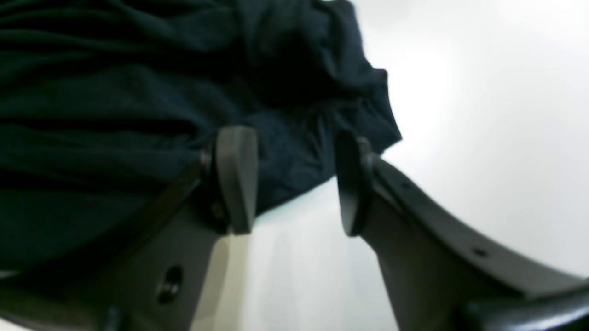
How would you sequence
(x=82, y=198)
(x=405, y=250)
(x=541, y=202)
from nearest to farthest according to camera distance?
1. (x=405, y=250)
2. (x=82, y=198)
3. (x=541, y=202)

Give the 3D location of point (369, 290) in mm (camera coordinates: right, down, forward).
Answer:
(49, 82, 165)

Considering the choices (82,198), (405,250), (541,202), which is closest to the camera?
(405,250)

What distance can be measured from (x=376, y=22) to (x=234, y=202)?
7.84 inches

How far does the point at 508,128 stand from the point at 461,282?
0.222 meters

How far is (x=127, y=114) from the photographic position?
14.4 cm

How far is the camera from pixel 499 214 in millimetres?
192

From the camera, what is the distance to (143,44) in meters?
0.152

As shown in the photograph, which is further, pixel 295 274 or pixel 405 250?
pixel 295 274

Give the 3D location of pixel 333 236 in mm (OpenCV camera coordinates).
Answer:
(25, 47, 168)

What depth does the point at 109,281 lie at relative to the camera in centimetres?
4.7

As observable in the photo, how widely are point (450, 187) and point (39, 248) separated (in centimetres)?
25.6

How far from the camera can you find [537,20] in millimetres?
240

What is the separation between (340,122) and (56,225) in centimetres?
16.7

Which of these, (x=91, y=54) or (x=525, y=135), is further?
(x=525, y=135)

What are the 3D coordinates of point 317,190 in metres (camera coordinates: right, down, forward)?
(0.015, 0.016, 0.166)

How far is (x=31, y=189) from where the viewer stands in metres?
0.130

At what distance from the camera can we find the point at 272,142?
0.154 meters

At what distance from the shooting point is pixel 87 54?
148mm

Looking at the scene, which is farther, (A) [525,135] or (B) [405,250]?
(A) [525,135]

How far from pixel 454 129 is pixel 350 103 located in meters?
0.099

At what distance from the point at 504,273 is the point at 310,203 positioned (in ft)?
0.416

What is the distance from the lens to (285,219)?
0.542ft
